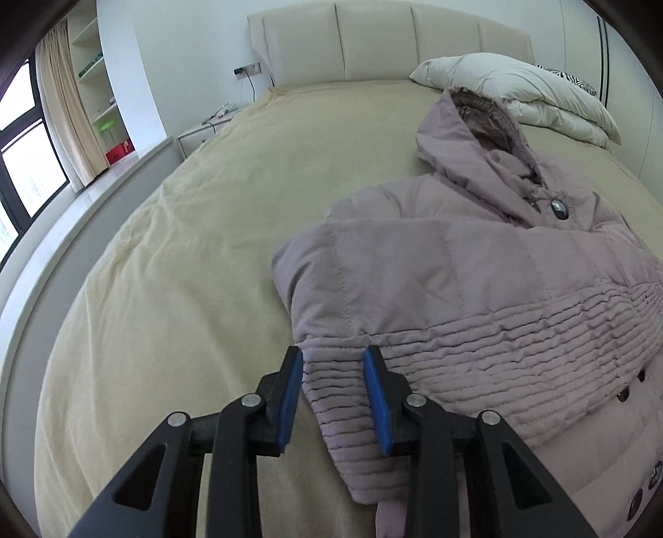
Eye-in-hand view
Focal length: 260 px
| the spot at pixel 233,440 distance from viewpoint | 5.7cm |
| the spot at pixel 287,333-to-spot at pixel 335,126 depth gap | 32.2cm |
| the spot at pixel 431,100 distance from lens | 72.5cm |
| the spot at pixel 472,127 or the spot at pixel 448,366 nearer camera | the spot at pixel 448,366 |
